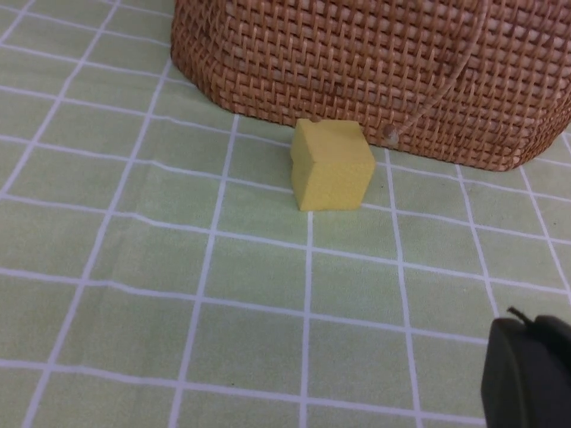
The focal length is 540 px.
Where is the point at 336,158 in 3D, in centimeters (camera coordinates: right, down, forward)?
(2.6, -2.8, 26.9)

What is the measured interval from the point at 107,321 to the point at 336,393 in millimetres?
96

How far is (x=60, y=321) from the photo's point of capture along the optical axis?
213 mm

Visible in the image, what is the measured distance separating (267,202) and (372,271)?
6.6 cm

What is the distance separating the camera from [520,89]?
0.29 metres

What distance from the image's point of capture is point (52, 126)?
0.954 feet

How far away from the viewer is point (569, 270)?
0.30 m

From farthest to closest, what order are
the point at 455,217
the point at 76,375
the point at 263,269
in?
the point at 455,217 > the point at 263,269 > the point at 76,375

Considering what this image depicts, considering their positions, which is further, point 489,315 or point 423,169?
point 423,169

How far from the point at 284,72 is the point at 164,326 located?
151 mm

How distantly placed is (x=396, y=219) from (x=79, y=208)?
0.16 m

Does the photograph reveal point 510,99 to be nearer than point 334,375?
No

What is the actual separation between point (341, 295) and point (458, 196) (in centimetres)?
12.2

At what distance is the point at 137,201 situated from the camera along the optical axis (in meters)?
0.27

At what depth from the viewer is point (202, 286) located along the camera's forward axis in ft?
0.78

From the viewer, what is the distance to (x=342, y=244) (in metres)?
0.28

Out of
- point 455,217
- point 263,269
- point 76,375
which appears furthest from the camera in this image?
point 455,217

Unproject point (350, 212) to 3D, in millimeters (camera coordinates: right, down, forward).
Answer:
(36, -1, 296)

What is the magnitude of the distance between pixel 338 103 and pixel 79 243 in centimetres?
15.6

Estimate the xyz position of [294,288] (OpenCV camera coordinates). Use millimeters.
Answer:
(4, 35, 250)

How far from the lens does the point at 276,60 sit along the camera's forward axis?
29.1 centimetres

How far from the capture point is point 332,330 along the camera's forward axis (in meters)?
0.24
